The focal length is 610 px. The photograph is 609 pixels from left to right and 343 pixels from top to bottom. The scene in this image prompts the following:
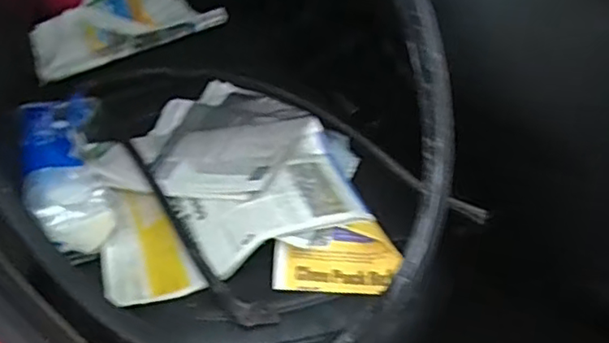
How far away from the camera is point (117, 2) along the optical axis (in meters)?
1.03

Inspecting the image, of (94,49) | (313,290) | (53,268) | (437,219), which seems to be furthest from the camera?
(94,49)

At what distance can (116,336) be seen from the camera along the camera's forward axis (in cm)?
52.6

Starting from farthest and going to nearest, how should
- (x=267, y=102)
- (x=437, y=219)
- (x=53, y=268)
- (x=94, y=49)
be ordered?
(x=94, y=49)
(x=267, y=102)
(x=53, y=268)
(x=437, y=219)

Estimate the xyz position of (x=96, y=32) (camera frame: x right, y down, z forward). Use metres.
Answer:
(-0.335, -0.224, 0.984)

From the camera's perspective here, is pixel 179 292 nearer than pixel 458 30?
Yes

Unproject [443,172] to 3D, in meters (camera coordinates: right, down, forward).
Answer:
(0.109, 0.001, 0.482)

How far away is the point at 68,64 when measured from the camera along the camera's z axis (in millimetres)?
976

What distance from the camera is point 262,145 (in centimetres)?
68.2

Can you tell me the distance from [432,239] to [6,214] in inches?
13.92

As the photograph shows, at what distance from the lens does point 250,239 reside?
1.965 ft

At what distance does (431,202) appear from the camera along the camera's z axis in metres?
0.48

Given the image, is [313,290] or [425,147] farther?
[313,290]

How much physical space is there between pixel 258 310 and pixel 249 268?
0.05 metres

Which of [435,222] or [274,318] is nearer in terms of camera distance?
[435,222]

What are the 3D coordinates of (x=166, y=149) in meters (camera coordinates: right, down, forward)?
(-0.162, -0.025, 0.719)

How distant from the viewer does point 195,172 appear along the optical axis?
68.4 cm

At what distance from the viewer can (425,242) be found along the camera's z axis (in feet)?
1.61

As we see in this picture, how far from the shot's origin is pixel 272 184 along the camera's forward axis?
655 mm

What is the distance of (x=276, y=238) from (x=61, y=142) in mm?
265

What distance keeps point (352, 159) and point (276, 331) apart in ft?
0.78

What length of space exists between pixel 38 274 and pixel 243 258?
0.603 ft

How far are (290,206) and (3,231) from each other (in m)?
0.27
